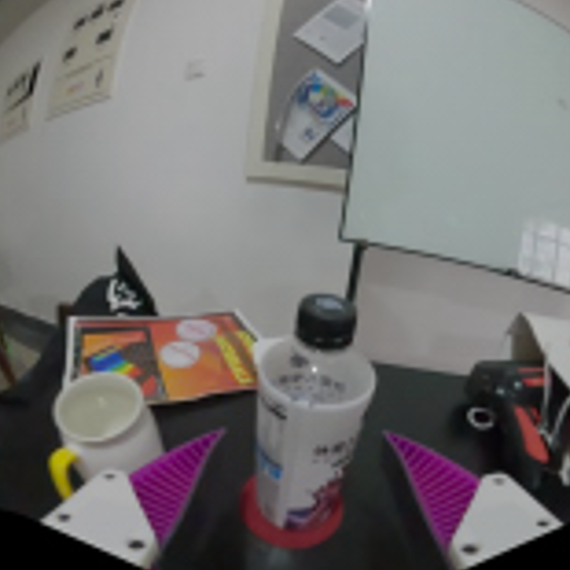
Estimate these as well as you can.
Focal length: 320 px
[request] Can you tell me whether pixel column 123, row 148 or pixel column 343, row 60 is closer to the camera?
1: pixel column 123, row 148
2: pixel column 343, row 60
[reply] 2: pixel column 343, row 60
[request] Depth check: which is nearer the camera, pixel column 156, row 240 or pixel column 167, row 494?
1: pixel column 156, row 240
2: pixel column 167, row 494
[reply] 2: pixel column 167, row 494
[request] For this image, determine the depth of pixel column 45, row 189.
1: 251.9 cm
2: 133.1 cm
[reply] 2: 133.1 cm
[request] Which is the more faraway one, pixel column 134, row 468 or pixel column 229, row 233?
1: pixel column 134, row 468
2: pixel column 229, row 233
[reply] 2: pixel column 229, row 233
